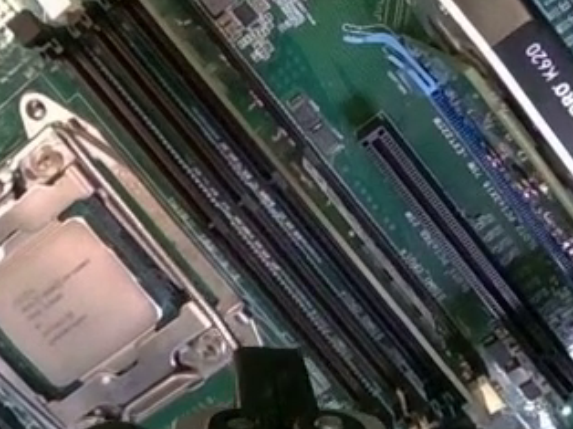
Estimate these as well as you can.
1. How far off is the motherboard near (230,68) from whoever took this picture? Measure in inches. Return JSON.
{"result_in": 6.9}
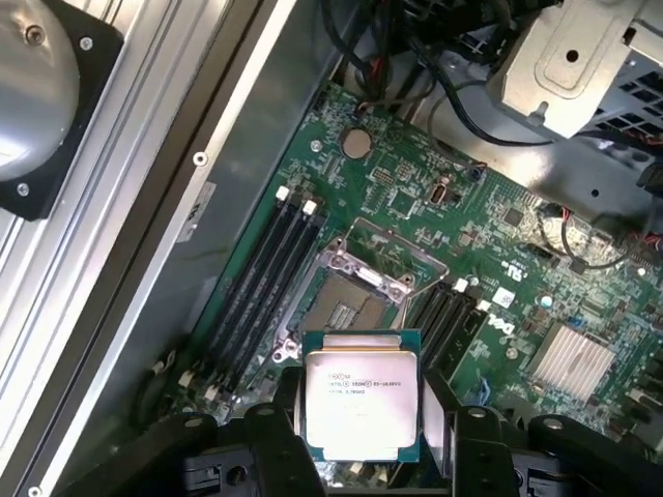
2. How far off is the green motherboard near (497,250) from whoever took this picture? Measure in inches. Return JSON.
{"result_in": 11.5}
